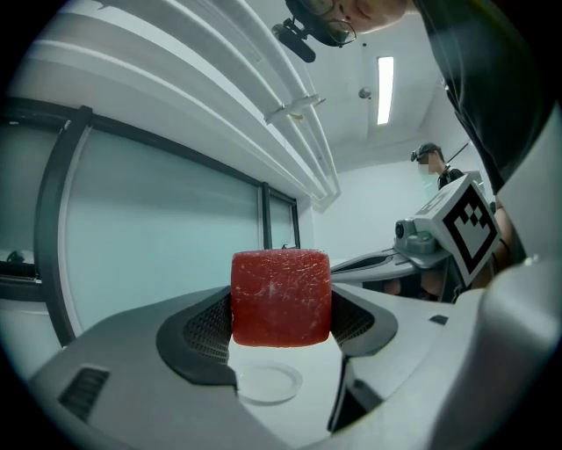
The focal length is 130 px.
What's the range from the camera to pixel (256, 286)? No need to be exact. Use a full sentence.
Relative to the camera, pixel (256, 286) sits at a depth of 0.07 m.
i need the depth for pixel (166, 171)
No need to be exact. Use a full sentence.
The image puts pixel (166, 171) at a depth of 0.63 m.
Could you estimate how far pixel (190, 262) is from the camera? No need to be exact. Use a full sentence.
The camera sees pixel (190, 262) at a depth of 0.75 m.
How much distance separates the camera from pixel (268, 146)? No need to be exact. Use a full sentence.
Along the camera's viewing axis, pixel (268, 146) is 1.07 m out.
